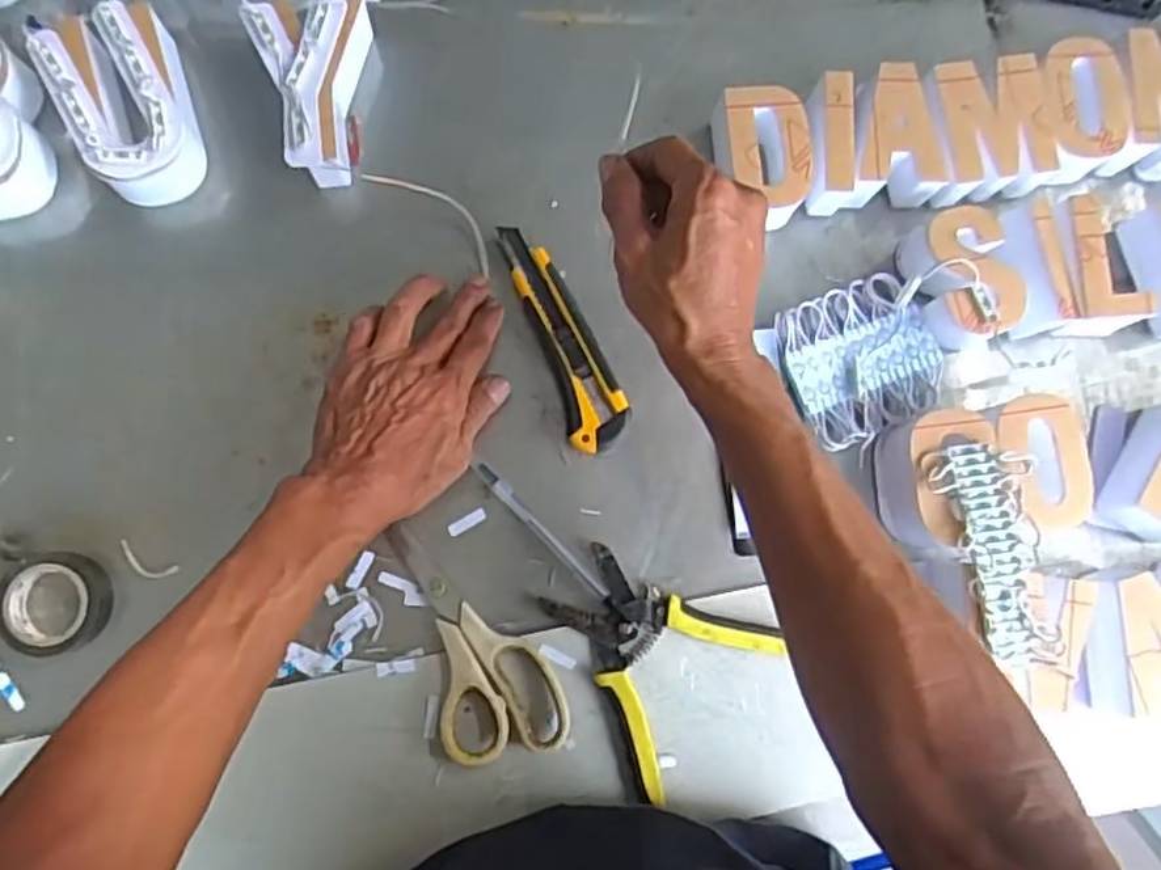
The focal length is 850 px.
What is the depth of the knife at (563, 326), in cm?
55.9
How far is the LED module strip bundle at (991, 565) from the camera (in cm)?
51.6
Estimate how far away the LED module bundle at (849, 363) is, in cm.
56.4
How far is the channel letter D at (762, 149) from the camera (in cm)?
56.5
